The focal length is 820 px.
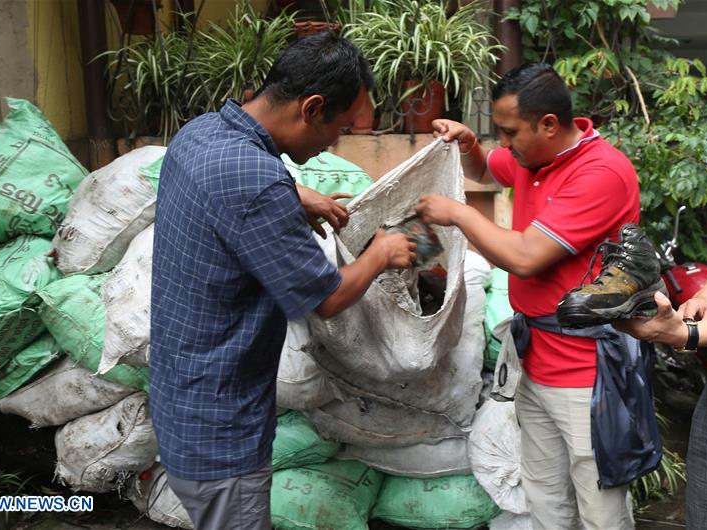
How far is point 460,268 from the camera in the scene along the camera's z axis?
2780 millimetres

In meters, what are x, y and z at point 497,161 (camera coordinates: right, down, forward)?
(0.51, -0.37, 2.90)

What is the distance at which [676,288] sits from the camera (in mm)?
4134

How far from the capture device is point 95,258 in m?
3.49

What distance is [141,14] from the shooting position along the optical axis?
15.0 feet

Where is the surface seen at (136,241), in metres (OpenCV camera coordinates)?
(-0.89, -0.10, 3.38)

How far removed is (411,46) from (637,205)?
200 centimetres

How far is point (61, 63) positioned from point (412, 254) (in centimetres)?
300

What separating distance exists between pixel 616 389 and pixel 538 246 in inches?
19.7

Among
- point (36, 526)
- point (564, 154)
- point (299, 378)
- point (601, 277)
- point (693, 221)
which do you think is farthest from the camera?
point (693, 221)

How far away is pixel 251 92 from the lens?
4205 mm

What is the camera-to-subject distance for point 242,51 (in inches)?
167

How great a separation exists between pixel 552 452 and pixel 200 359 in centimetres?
125

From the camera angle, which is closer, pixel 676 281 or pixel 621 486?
pixel 621 486

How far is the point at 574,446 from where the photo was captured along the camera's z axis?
8.12 feet

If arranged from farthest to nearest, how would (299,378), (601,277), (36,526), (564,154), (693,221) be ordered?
(693,221), (36,526), (299,378), (564,154), (601,277)

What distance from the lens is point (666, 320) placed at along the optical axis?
1.79 metres

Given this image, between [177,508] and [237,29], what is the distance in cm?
242

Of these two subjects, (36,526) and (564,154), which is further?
(36,526)

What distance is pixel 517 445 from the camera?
127 inches

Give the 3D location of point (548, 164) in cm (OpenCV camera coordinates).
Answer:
(60, -31, 249)

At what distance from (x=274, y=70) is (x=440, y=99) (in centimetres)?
230

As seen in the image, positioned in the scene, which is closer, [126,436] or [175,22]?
[126,436]
